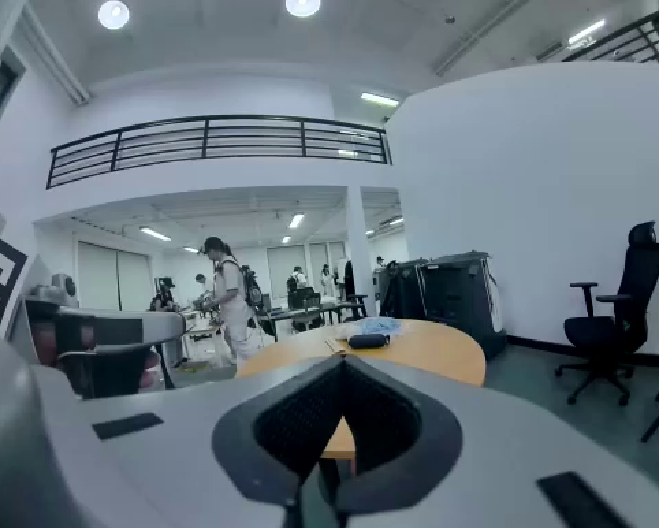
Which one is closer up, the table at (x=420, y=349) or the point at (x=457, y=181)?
The table at (x=420, y=349)
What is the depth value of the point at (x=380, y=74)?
About 315 cm
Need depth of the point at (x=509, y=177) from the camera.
About 143 cm
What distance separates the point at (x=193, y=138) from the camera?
About 235 cm
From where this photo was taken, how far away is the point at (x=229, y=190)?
About 247 cm
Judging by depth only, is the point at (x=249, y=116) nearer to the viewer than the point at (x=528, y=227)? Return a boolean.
False
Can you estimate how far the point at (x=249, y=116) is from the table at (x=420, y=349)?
About 351 cm
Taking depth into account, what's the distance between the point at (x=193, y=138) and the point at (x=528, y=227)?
About 408 cm
